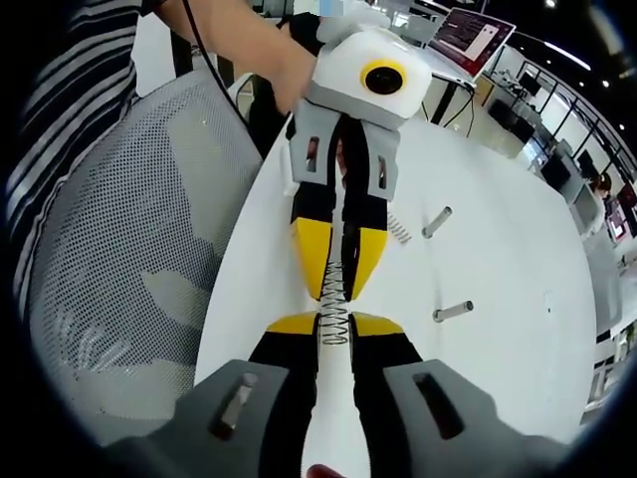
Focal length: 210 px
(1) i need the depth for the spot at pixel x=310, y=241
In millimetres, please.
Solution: 125 millimetres
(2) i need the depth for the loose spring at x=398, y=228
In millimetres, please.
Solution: 276 millimetres
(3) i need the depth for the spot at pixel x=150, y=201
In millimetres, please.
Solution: 152 millimetres
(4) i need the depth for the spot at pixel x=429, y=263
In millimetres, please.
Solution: 254 millimetres
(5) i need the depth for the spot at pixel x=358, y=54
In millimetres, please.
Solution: 80 millimetres
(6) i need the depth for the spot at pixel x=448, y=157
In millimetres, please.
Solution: 414 millimetres
